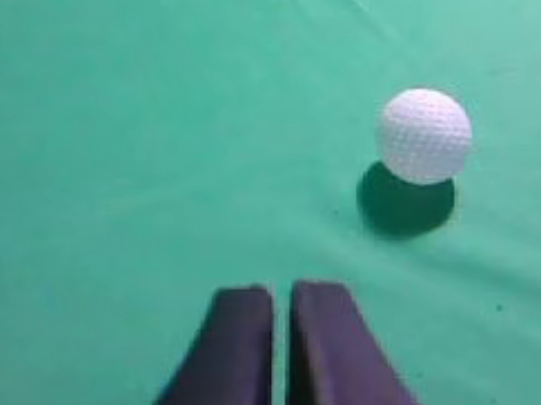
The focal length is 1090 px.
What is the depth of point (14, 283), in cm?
41.9
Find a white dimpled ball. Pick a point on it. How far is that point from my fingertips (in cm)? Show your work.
Where the fingertips would meet: at (287, 369), depth ≈ 12.0 cm
White dimpled ball: at (424, 130), depth ≈ 43.9 cm
Ahead = object depth - fingertip depth = 43.9 - 12.0 = 31.9 cm
Right of the fingertips ≈ 6.1 cm
Down from the fingertips ≈ -1.2 cm
Distance = √(ahead² + right² + down²) = √(31.9² + 6.1² + (-1.2)²) = 32.5 cm
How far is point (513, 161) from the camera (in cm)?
47.8
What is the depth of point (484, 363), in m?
0.40
